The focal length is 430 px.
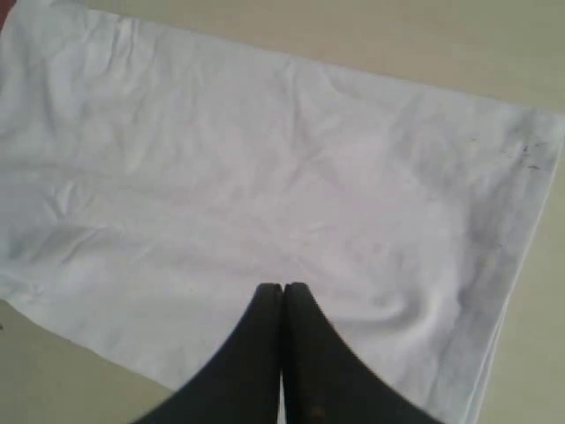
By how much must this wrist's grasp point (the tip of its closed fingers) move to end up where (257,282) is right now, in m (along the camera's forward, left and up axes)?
(0.179, 0.016, -0.029)

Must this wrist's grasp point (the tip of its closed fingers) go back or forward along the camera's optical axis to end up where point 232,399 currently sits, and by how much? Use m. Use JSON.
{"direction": "back", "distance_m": 0.054}

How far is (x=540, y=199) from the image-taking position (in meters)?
0.28

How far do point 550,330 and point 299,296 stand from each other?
236 mm

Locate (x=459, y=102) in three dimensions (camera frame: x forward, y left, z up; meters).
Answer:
(0.303, -0.123, 0.062)

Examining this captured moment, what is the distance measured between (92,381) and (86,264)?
0.266 ft

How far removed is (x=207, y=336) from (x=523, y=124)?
256 mm

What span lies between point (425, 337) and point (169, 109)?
0.24 m

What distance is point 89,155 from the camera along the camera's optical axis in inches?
13.08

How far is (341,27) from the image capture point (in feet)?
1.08

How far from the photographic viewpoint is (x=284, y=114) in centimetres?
32.0

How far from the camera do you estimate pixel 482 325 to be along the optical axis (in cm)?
27.4

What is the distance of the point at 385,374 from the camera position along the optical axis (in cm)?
27.6

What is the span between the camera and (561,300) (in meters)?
0.27

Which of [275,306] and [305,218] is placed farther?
[305,218]

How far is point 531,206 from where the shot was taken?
11.16 inches

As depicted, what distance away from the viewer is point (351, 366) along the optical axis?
0.08 meters

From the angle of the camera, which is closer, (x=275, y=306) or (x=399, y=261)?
(x=275, y=306)

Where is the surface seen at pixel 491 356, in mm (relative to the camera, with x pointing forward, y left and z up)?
(269, -128, -100)

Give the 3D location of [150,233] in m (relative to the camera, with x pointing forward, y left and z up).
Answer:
(0.316, 0.095, -0.029)

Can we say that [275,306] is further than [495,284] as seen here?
No

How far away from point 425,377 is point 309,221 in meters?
0.12

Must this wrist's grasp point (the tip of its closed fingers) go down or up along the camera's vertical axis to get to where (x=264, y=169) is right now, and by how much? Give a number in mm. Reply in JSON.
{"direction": "up", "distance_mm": 49}

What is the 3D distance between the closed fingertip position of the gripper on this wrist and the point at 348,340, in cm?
18.1

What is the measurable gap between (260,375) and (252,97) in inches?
10.75
